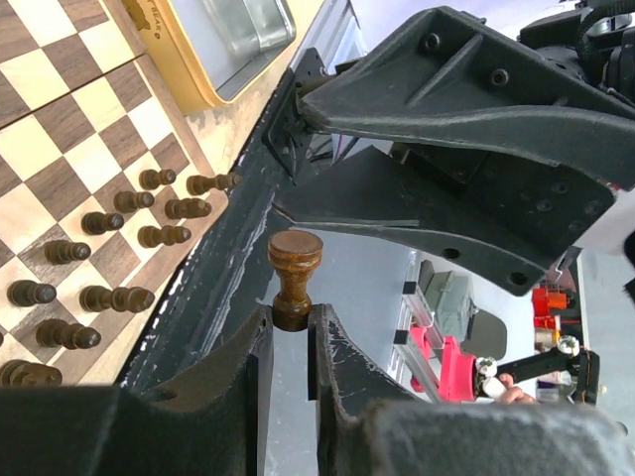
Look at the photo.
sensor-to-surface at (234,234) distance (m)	0.440
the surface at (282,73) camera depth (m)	0.542
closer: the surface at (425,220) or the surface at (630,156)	surface at (630,156)
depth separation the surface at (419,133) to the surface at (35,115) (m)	0.115
